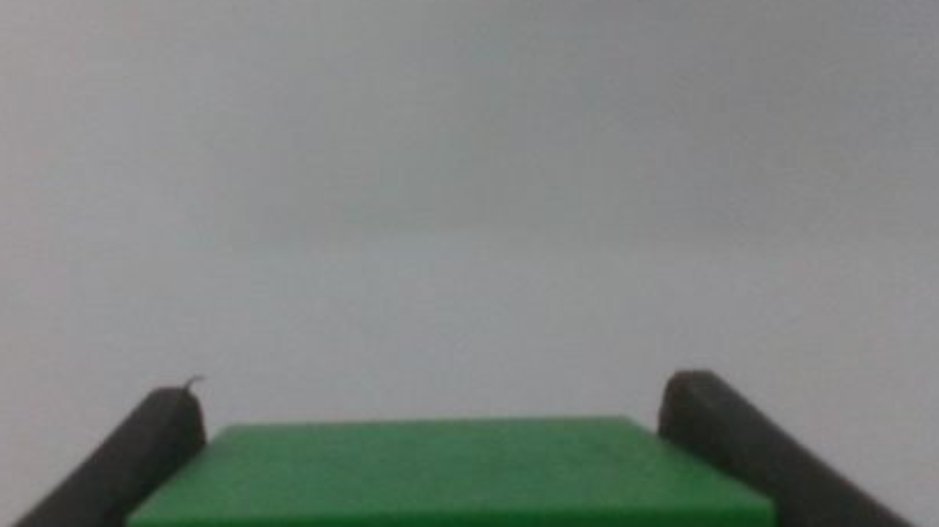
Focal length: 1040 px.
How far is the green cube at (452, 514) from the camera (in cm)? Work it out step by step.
Physical size ≈ 5.3 cm
Opposite edges: (134, 514), (772, 514)
Apparent size = 772 - 134 = 638 px
Distance = focal length × physical size / apparent size = 1040 × 5.3 / 638 = 8.6 cm
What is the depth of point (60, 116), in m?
0.224
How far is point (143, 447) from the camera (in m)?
0.100
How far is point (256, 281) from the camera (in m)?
0.225
